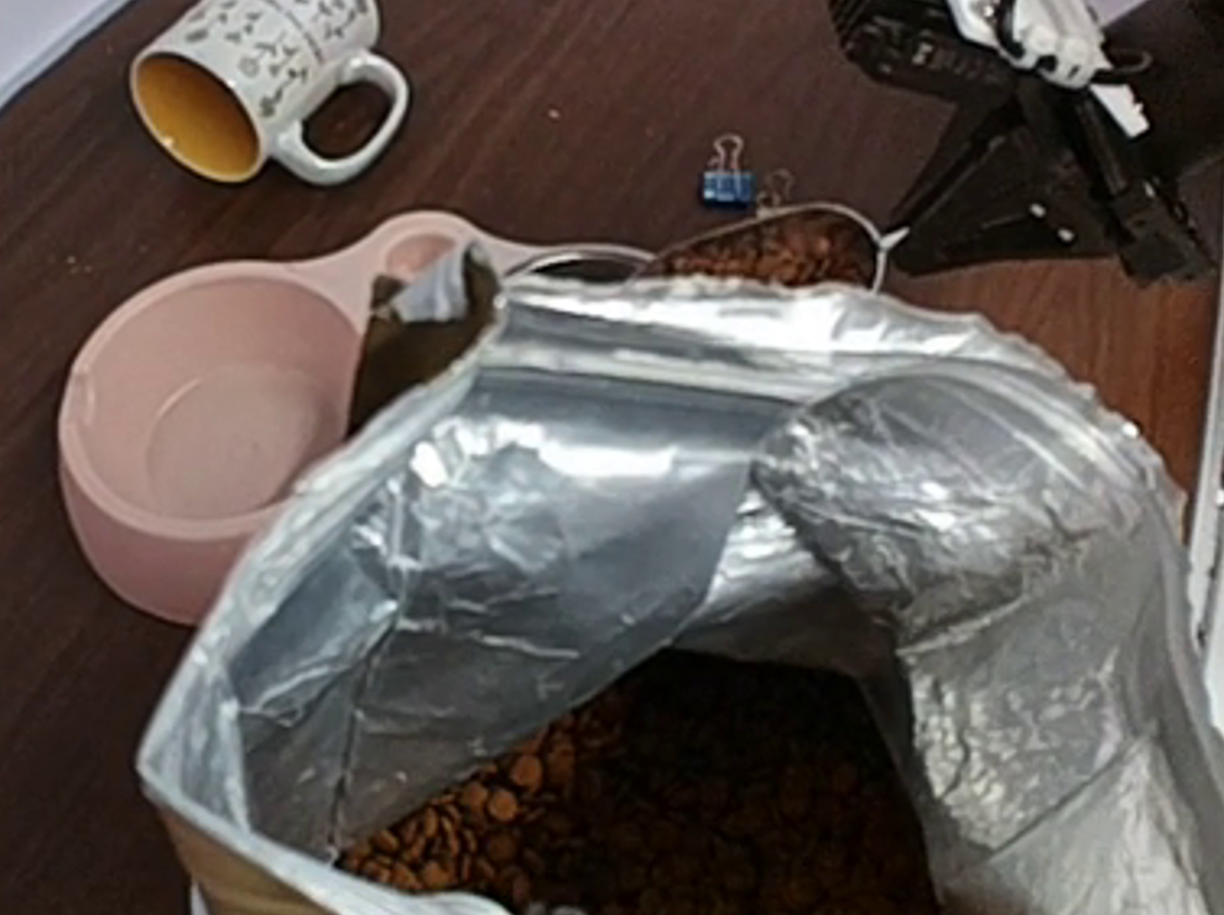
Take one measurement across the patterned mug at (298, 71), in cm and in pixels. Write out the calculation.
Actual size ≈ 13.4 cm
Endpoints: (184, 164), (376, 8)
Size in pixels = √((376 - 184)² + (164 - 8)²) = 247 px
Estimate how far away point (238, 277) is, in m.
0.464
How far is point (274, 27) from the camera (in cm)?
52.5
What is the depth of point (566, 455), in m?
0.165
